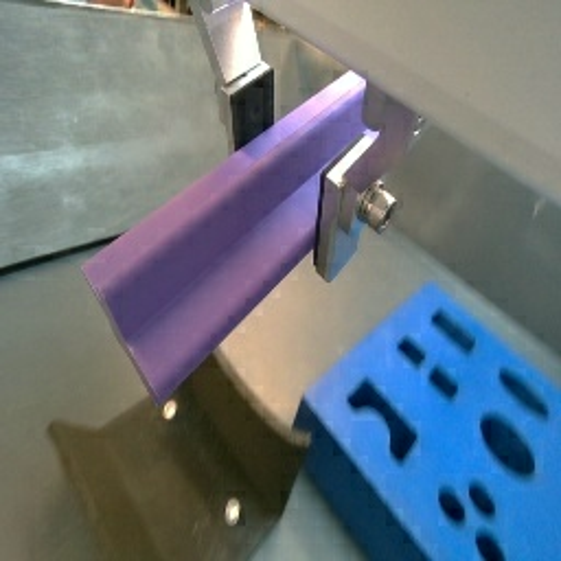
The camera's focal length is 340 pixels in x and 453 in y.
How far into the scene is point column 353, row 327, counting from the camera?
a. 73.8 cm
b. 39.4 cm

b.

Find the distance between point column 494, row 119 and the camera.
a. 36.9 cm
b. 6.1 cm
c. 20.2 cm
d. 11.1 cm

b.

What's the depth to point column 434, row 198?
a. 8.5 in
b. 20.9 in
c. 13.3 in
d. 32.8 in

b.

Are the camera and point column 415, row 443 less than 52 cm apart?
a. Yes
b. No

a.

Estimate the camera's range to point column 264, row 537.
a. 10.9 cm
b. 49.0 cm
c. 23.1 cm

c.

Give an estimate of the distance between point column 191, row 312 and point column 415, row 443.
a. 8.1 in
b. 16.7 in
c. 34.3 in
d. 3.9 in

a.

